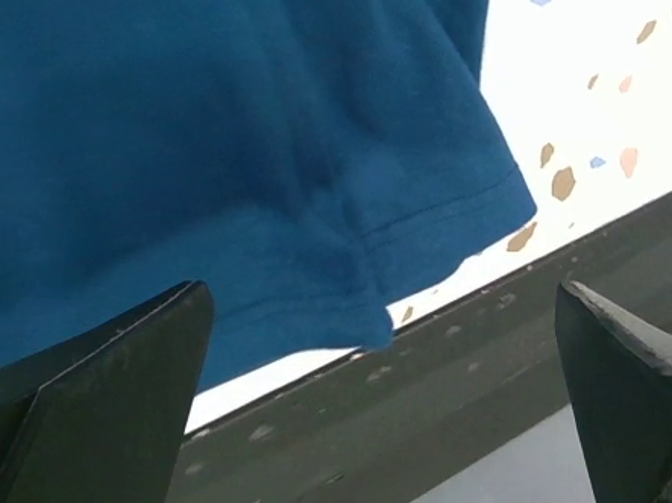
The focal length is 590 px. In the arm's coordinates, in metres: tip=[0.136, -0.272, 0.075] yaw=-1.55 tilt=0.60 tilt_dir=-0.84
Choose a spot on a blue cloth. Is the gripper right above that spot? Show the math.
Blue cloth: pixel (199, 40)
Going straight down, the gripper lands at: (301, 194)
Gap right in the picture ≈ -0.025 m
Gap up in the picture ≈ 0.054 m
Picture right, in the arm's axes = (cos(yaw), sin(yaw)) = (cos(-1.55), sin(-1.55)) = (0.021, -1.000)
Picture up, in the arm's axes = (-sin(yaw), cos(yaw)) = (1.000, 0.021)
Move = gap right × picture right + gap up × picture up = -0.025 × (0.021, -1.000) + 0.054 × (1.000, 0.021) = (0.053, 0.026) m
New position = tip + move = (0.136, -0.272) + (0.053, 0.026) = (0.189, -0.246) m
Length of the move = √(0.053² + 0.026²) = 0.059 m
Lined up (within 0.02 m)? 0.059 ≥ 0.02, so no
